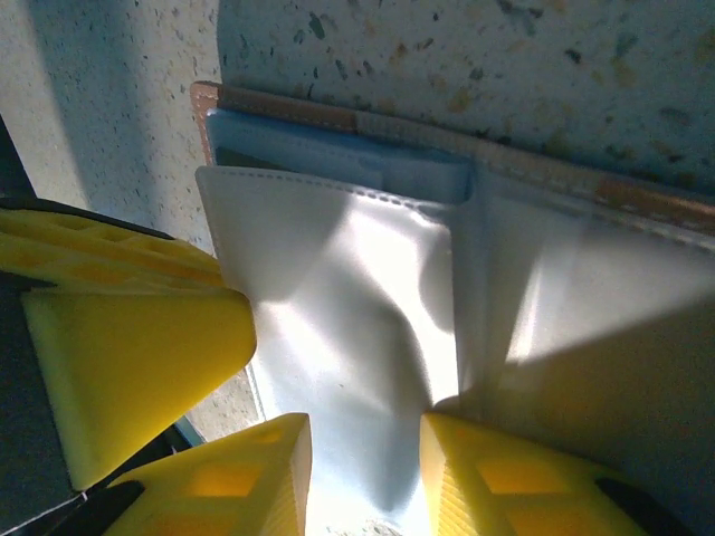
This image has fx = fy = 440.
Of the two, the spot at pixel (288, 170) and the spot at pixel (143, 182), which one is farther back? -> The spot at pixel (143, 182)
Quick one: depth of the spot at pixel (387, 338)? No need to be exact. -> 9 cm
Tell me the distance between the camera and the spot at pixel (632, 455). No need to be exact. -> 7 cm
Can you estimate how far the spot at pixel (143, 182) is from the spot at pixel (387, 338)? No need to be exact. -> 16 cm
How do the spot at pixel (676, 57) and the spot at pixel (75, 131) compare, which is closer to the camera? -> The spot at pixel (676, 57)
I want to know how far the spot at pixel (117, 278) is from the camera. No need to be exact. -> 8 cm
